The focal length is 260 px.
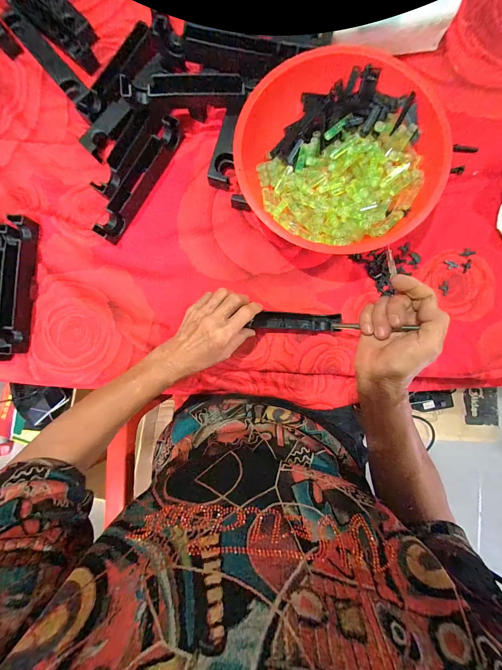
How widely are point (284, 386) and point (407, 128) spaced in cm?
37.2

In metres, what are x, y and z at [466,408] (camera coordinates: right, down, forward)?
(0.550, 0.187, 0.673)

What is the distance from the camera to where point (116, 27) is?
16.58 inches

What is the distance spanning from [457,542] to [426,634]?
5.67 inches

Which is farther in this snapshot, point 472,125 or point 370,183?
point 472,125

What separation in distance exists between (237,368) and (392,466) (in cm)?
21.9

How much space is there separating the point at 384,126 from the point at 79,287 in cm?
46.3

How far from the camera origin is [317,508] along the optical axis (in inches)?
8.99

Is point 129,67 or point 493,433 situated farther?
point 493,433

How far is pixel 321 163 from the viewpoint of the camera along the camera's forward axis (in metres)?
0.360

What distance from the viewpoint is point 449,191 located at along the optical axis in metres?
0.377

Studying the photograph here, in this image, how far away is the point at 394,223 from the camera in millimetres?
330

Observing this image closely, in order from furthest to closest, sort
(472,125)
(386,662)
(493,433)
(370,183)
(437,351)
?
(493,433) → (472,125) → (370,183) → (437,351) → (386,662)

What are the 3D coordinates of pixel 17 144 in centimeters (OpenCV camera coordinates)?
(-36.2, -29.5, 40.8)

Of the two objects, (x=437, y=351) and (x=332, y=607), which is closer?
(x=332, y=607)

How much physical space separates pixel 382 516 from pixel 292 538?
0.283 feet

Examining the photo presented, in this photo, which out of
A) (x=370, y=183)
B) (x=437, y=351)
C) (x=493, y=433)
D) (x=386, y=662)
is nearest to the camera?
(x=386, y=662)

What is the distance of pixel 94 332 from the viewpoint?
389 mm

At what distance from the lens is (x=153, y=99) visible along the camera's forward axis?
35.8 centimetres

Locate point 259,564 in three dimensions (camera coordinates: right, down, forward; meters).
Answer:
(0.006, 0.154, 0.177)

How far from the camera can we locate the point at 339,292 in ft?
1.251

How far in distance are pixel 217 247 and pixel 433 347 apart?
11.43 inches

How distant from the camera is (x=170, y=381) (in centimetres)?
32.7
